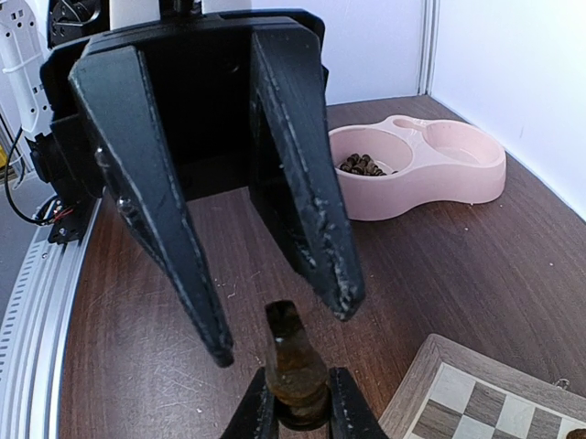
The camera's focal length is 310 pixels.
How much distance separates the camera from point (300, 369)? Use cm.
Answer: 7.0cm.
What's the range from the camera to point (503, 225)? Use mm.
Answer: 342mm.
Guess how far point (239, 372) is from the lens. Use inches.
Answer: 9.5in.
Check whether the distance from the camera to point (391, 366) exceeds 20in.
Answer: No.
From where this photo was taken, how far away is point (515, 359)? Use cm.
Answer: 21.8cm.
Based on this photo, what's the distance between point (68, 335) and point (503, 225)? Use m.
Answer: 0.542m.
